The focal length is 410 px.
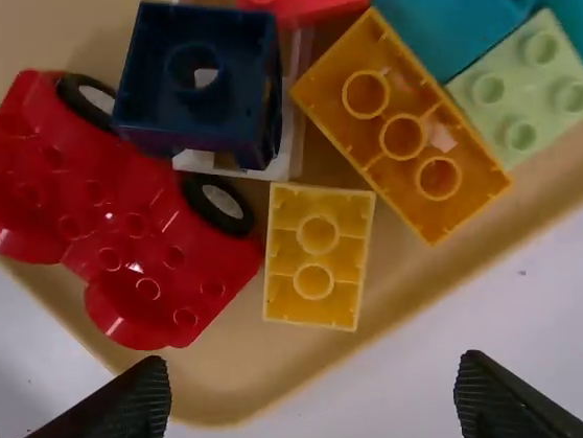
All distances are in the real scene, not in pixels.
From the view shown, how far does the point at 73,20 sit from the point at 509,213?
6.47 inches

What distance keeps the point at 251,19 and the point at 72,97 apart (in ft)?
0.223

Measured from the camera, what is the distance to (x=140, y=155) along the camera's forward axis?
0.430 ft

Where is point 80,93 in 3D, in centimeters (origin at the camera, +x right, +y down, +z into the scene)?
(-6.6, -3.9, 13.2)

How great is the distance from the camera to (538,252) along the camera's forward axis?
0.471 feet

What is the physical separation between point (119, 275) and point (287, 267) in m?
0.056

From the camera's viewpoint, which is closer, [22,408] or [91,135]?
[91,135]

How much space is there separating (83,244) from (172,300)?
35 millimetres

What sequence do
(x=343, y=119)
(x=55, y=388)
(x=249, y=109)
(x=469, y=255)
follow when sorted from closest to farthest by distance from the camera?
1. (x=249, y=109)
2. (x=343, y=119)
3. (x=469, y=255)
4. (x=55, y=388)

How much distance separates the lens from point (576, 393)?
158 millimetres

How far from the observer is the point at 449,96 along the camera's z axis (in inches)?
4.53

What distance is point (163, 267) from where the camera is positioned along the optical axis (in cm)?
13.5

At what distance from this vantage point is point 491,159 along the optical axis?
0.367 ft

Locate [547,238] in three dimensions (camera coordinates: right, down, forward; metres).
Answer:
(0.093, 0.007, 0.142)

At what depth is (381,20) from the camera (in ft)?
0.350

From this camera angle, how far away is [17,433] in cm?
20.3

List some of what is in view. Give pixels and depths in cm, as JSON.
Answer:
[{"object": "small yellow block", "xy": [318, 255], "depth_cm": 13.2}, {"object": "larger orange block", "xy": [406, 111], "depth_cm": 11.6}, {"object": "dark blue block", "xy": [156, 130], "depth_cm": 9.5}, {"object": "pale green block", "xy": [538, 74], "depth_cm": 10.7}]

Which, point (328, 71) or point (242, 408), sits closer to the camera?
point (328, 71)
